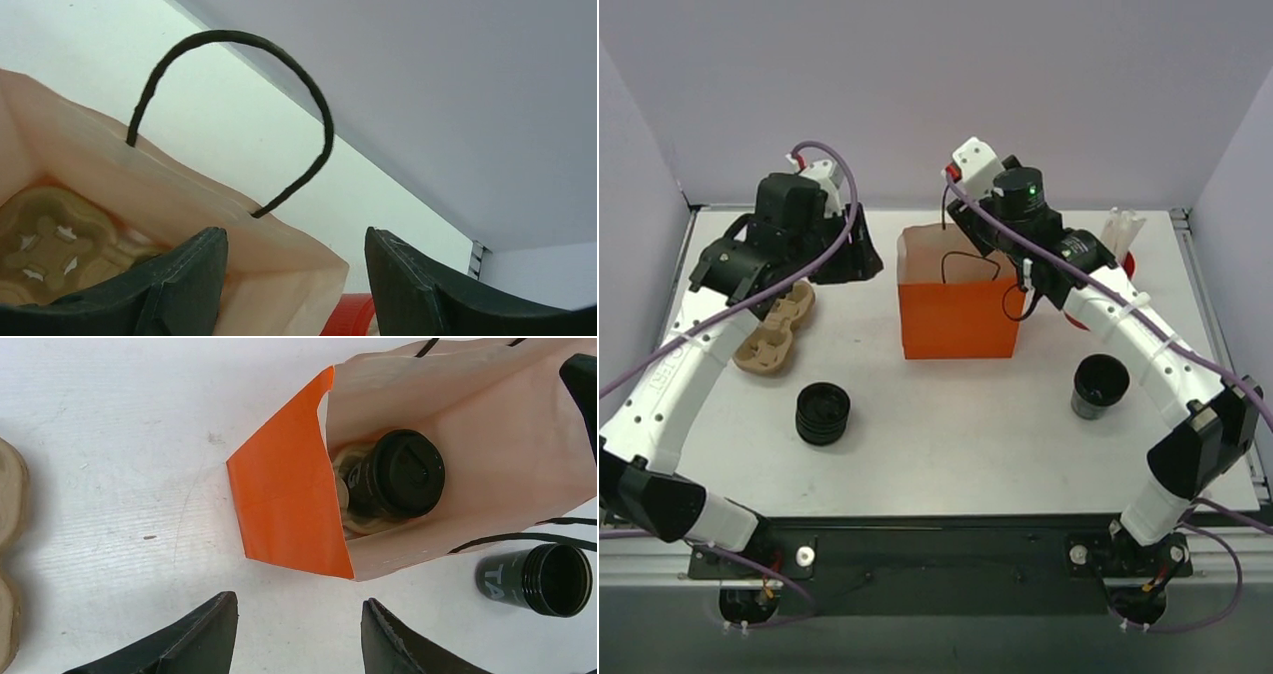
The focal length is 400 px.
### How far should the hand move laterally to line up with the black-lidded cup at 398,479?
3.4 in right

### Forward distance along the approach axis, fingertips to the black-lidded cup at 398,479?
8.6 in

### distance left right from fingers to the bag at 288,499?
0.5 in left

